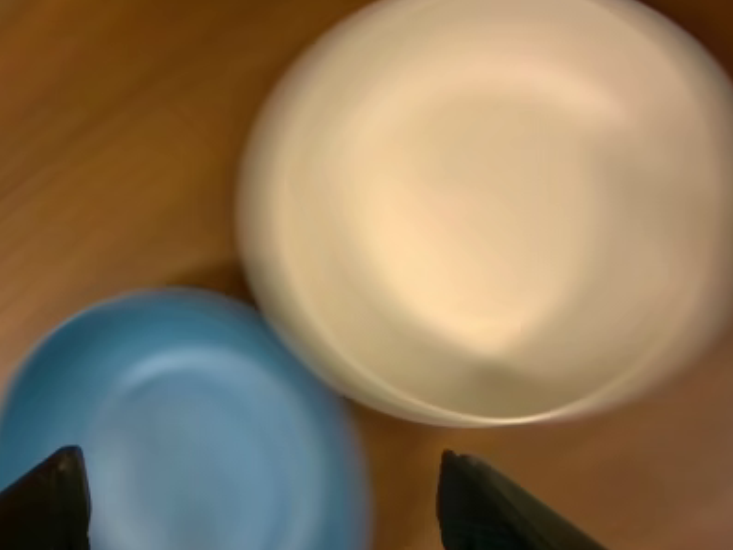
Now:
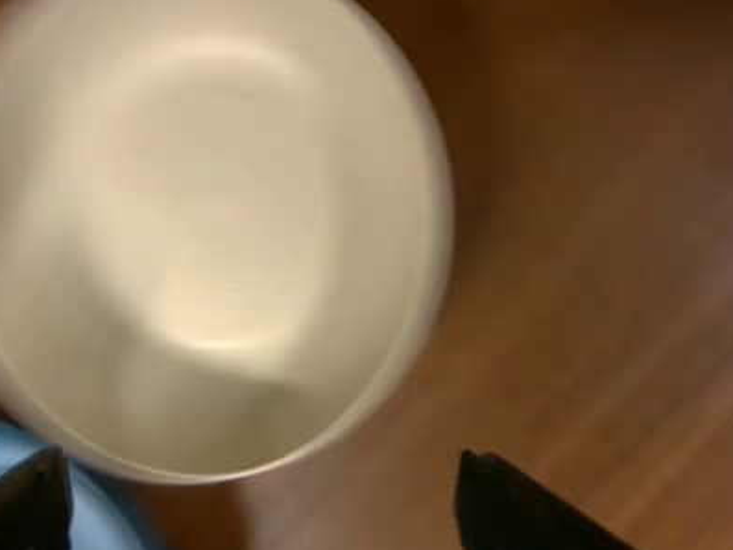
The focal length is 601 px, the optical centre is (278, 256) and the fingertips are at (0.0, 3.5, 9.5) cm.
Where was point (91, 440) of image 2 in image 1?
[339, 346]
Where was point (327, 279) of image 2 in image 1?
[571, 292]
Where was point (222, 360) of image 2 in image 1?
[446, 331]
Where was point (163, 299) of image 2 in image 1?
[402, 266]
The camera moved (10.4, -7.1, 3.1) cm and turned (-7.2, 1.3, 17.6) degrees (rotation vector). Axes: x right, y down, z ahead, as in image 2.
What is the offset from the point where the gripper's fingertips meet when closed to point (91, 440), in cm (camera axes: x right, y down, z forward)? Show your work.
In image 1: (339, 346)
Lens distortion: small
Without the rotation = (339, 346) rotated by (7.2, -1.3, -17.6) degrees = (338, 251)
Shift in x = 338 - 91 = 247 px
Pixels from centre = 338 - 278 = 60 px
Depth = (focal length · move right - pixels from centre · move ahead) / shift = (601 · 10.4 - 60 · 3.1) / 247 = (6250.4 - 186) / 247 = 6064.4 / 247 = 24.6 cm
Right of the camera = (x - centre x) · depth / focal length = (91 - 278) · 24.6 / 601 = -7.7 cm
Down from the camera = (y - centre y) · depth / focal length = (440 - 256) · 24.6 / 601 = 7.5 cm
Offset = (right, down, depth) - fingertips = (-7.7, 7.5, 24.6) - (0.0, 3.5, 9.5) = (-7.7, 4.0, 15.1) cm
Is that point where the fingertips would close? no
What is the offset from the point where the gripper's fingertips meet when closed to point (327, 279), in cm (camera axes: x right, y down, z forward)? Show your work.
In image 1: (571, 292)
Lens distortion: small
Without the rotation = (571, 292) rotated by (7.2, -1.3, -17.6) degrees = (543, 129)
Shift in x = 543 - 327 = 216 px
Pixels from centre = 543 - 278 = 265 px
Depth = (focal length · move right - pixels from centre · move ahead) / shift = (601 · 10.4 - 265 · 3.1) / 216 = (6250.4 - 821.5) / 216 = 5428.9 / 216 = 25.1 cm
Right of the camera = (x - centre x) · depth / focal length = (327 - 278) · 25.1 / 601 = 2.0 cm
Down from the camera = (y - centre y) · depth / focal length = (279 - 256) · 25.1 / 601 = 1.0 cm
Offset = (right, down, depth) - fingertips = (2.0, 1.0, 25.1) - (0.0, 3.5, 9.5) = (2.0, -2.5, 15.6) cm
Is that point where the fingertips would close? no
